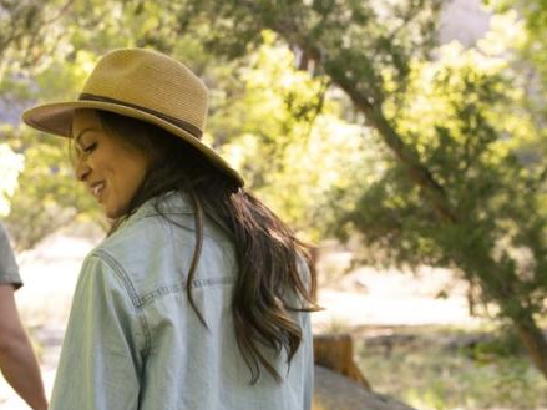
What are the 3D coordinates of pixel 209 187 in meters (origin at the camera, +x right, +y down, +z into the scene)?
(-0.11, -0.03, 1.94)

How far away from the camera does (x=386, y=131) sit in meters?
7.99

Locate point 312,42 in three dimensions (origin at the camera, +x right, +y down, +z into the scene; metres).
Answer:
(0.25, -1.10, 7.82)

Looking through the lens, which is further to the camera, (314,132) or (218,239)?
(314,132)

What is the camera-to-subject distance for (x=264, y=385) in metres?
1.89

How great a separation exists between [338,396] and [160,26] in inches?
187

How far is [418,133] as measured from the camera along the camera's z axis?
836cm

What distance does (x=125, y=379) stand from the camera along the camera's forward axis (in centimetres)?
175

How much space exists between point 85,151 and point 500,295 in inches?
249

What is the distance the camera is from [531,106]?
21.8 m

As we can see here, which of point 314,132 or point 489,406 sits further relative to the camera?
point 314,132

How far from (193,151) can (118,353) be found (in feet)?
1.34

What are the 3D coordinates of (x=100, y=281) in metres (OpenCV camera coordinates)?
(-0.27, 0.12, 1.75)

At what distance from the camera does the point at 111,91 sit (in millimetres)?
1926

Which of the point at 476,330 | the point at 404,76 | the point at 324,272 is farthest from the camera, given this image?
the point at 324,272

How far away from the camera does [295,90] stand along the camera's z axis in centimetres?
920

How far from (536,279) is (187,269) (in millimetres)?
6579

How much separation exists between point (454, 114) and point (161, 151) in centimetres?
654

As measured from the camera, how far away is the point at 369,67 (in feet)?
25.6

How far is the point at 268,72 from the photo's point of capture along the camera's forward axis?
52.8 ft

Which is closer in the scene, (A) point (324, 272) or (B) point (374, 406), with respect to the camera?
(B) point (374, 406)

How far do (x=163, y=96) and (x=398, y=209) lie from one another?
6.83 m

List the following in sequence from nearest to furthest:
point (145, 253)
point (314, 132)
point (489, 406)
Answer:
point (145, 253)
point (489, 406)
point (314, 132)
